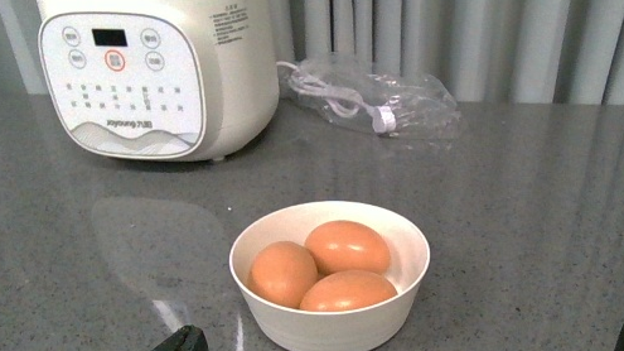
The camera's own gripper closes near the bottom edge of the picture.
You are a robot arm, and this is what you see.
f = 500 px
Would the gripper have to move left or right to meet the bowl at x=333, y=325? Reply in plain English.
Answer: With the gripper as reference, the bowl at x=333, y=325 sits to the left.
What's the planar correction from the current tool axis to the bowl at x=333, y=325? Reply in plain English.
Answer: To line the gripper up with the bowl at x=333, y=325 in its own frame, it should move 0.022m to the left and 0.105m down.
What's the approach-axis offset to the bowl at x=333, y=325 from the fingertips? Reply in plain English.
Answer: The gripper's remaining advance to be level with the bowl at x=333, y=325 is 0.125m.
